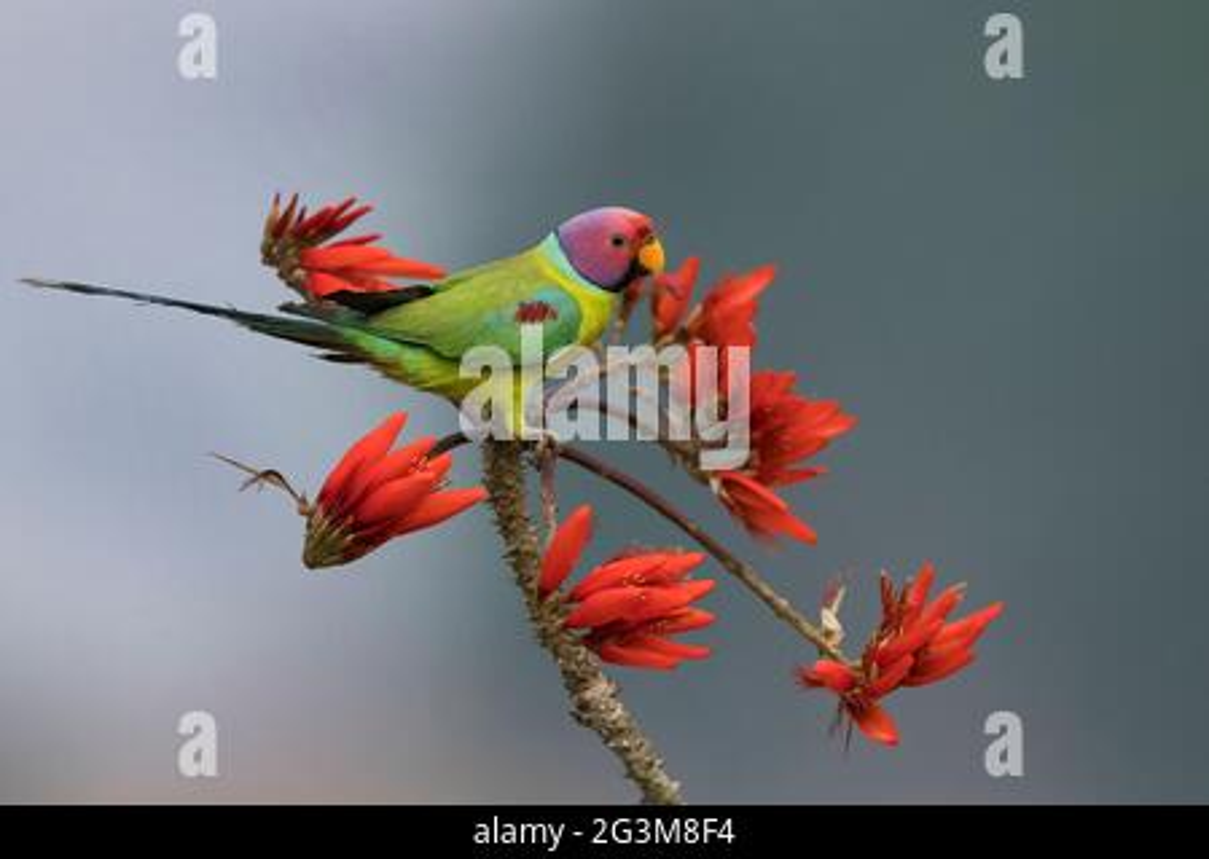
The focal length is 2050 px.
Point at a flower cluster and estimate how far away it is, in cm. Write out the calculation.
Pixel: (764, 403)
Opposite edges: (689, 259), (810, 540)
Apparent size = sqrt((810 - 689)^2 + (540 - 259)^2) = 306 px
True size ≈ 16.2 cm
Depth = focal length * true size / apparent size = 2050 * 16.2 / 306 = 108.5 cm
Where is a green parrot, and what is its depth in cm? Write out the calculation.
Pixel: (463, 304)
Opposite edges: (28, 283), (662, 267)
Apparent size = sqrt((662 - 28)^2 + (283 - 267)^2) = 634 px
True size ≈ 34.6 cm
Depth = focal length * true size / apparent size = 2050 * 34.6 / 634 = 111.9 cm
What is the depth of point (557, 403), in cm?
109.2
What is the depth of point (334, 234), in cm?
114.4
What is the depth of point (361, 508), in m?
1.023
